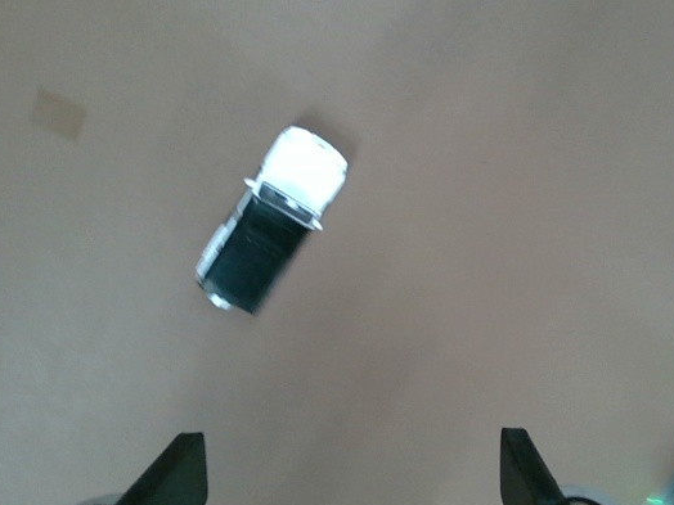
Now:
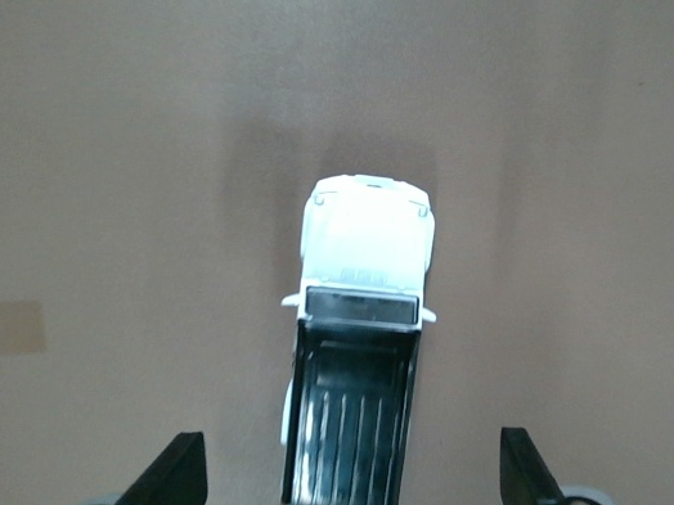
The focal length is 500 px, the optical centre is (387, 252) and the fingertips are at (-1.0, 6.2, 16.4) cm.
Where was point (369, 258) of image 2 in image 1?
[301, 182]
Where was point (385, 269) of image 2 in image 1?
[306, 191]
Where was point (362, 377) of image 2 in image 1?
[272, 239]
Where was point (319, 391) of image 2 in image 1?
[245, 235]
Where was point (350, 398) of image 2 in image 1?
[260, 247]
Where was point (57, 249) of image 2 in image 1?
[114, 85]
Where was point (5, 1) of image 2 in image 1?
out of view
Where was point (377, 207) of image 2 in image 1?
[317, 158]
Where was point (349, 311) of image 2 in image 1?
[279, 202]
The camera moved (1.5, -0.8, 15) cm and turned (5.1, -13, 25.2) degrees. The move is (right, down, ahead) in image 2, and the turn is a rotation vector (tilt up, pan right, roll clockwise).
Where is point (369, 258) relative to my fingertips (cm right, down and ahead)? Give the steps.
Same point in image 1: (301, 182)
Lens distortion: small
Corrected for the turn = (301, 182) rotated by (-5.1, 13, -25.2) degrees = (400, 244)
Shift in x = 400 − 369 = 31 px
Pixels from centre = 400 − 387 = 13 px
Depth = (focal length × move right − pixels from centre × move ahead) ÷ shift = (500 × 1.5 − 13 × 15) ÷ 31 = (750 − 195) ÷ 31 = 555 ÷ 31 = 17.9 cm
Right of the camera = (x − centre x) × depth ÷ focal length = (369 − 387) × 17.9 ÷ 500 = -0.6 cm
Down from the camera = (y − centre y) × depth ÷ focal length = (258 − 252) × 17.9 ÷ 500 = 0.2 cm
From the fingertips = (right, down, depth) − fingertips = (-0.6, 0.2, 17.9) − (-1.0, 6.2, 16.4) = (0.4, -6.0, 1.5) cm
Between the fingers? no
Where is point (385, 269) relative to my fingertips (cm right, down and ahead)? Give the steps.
Same point in image 1: (306, 191)
Lens distortion: small
Corrected for the turn = (306, 191) rotated by (-5.1, 13, -25.2) degrees = (408, 250)
Shift in x = 408 − 385 = 23 px
Pixels from centre = 408 − 387 = 21 px
Depth = (focal length × move right − pixels from centre × move ahead) ÷ shift = (500 × 1.5 − 21 × 15) ÷ 23 = (750 − 315) ÷ 23 = 435 ÷ 23 = 18.9 cm
Right of the camera = (x − centre x) × depth ÷ focal length = (385 − 387) × 18.9 ÷ 500 = -0.1 cm
Down from the camera = (y − centre y) × depth ÷ focal length = (269 − 252) × 18.9 ÷ 500 = 0.6 cm
From the fingertips = (right, down, depth) − fingertips = (-0.1, 0.6, 18.9) − (-1.0, 6.2, 16.4) = (0.9, -5.6, 2.5) cm
Between the fingers? no
